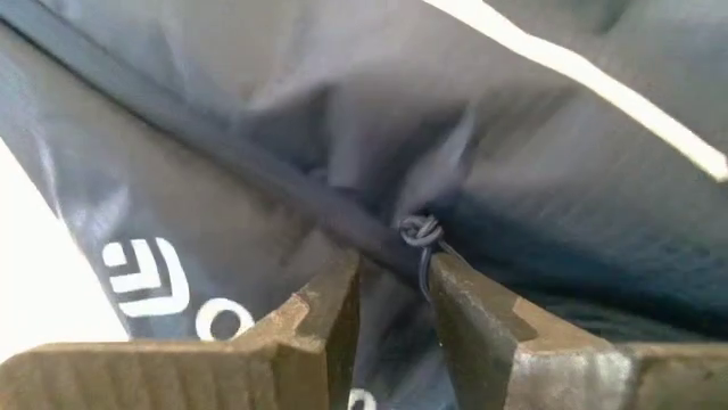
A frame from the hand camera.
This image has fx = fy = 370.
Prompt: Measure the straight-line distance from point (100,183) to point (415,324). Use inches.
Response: Around 4.3 in.

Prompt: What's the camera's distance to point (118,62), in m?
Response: Around 0.113 m.

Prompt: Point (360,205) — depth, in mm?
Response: Around 112 mm.

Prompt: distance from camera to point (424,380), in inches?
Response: Around 4.5 in.

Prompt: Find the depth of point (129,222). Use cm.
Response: Around 11.7 cm.

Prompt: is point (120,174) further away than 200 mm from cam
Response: No.

